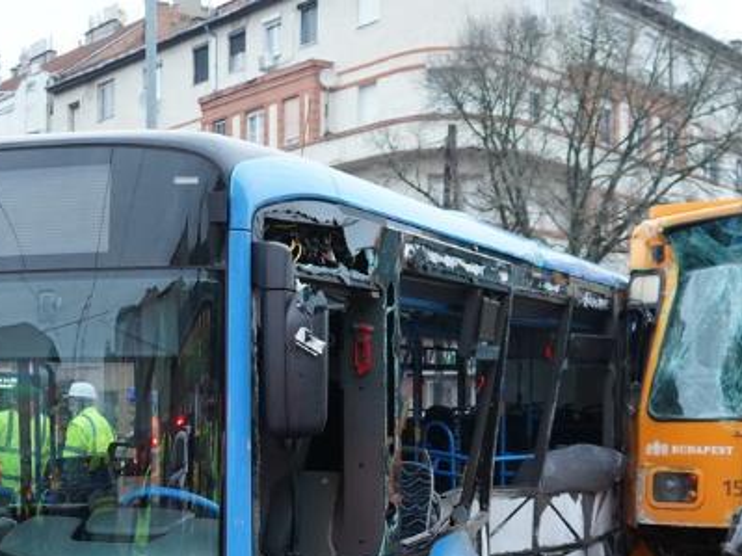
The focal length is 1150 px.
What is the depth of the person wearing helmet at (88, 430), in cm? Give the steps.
Opposite edges: (92, 383), (83, 492)
Real size ≈ 35.9 cm
Size in the image = √((92 − 83)² + (492 − 383)²) = 109 px
Depth = focal length × real size / size in the image = 1150 × 35.9 / 109 = 378.8 cm
